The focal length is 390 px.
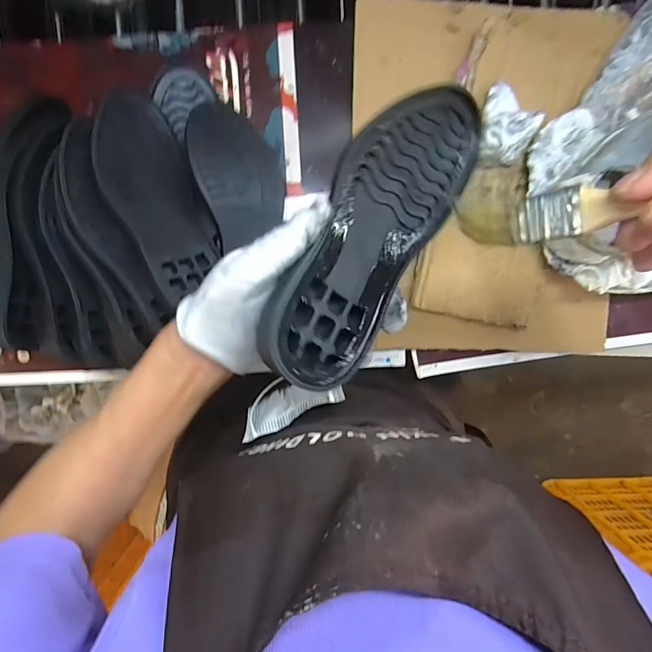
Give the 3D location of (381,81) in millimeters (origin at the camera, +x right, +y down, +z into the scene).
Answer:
(50, -223, 355)

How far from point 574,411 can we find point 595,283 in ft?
3.701

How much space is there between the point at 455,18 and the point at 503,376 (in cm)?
105.7

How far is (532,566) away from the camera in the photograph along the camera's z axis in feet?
0.560

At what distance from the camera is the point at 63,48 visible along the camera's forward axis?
373 millimetres

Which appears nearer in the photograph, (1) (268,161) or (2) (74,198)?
(2) (74,198)

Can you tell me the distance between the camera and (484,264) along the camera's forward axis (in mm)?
369

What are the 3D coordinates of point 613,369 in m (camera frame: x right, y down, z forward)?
(0.842, 0.126, 1.142)

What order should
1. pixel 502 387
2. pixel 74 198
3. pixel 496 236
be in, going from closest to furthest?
1. pixel 496 236
2. pixel 74 198
3. pixel 502 387

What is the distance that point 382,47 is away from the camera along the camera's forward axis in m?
0.356

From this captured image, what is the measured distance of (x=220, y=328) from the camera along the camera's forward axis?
217 mm

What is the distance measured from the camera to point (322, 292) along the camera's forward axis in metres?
0.207

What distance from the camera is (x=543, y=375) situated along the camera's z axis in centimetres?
123.0

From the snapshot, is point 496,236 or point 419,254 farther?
point 419,254

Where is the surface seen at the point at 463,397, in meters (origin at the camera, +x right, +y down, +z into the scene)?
(0.438, 0.228, 1.239)

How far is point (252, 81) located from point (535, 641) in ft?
1.467

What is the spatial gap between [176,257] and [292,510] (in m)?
0.223

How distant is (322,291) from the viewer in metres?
0.207

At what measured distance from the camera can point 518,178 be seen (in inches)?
14.33

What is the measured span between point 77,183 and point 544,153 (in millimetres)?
396

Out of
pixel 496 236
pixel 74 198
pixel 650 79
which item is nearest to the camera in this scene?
pixel 496 236

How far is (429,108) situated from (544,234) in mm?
115

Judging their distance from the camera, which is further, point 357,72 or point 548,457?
point 548,457
